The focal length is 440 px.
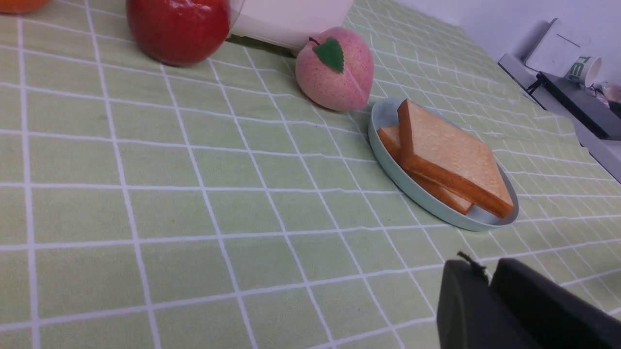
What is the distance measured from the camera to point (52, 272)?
0.199m

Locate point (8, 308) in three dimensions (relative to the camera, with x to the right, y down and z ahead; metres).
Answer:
(-0.126, 0.053, 0.180)

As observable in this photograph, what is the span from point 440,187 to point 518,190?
20.5 cm

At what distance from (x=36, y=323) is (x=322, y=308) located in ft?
0.482

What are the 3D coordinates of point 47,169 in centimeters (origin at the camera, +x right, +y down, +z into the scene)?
(-14.2, -0.5, 23.6)

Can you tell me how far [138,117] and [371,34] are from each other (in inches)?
20.19

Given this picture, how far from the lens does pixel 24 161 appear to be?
0.232 m

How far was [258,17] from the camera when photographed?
0.407m

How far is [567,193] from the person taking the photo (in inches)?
25.54

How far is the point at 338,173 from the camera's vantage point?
38.0 centimetres

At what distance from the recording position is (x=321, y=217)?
325mm

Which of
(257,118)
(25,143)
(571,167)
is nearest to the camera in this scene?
(25,143)

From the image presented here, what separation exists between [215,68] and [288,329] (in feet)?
0.823

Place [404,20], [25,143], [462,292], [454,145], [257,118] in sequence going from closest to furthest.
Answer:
1. [462,292]
2. [25,143]
3. [257,118]
4. [454,145]
5. [404,20]

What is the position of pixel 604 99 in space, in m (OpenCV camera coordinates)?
(0.943, -0.263, 1.424)

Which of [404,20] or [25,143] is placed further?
[404,20]

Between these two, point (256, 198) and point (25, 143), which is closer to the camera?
point (25, 143)

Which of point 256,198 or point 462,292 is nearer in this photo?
point 462,292

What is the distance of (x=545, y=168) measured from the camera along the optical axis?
68.1 centimetres

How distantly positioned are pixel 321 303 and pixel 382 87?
14.87 inches

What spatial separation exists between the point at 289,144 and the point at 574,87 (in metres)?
1.235

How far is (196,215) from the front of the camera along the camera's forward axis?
0.266m

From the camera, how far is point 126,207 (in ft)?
0.802
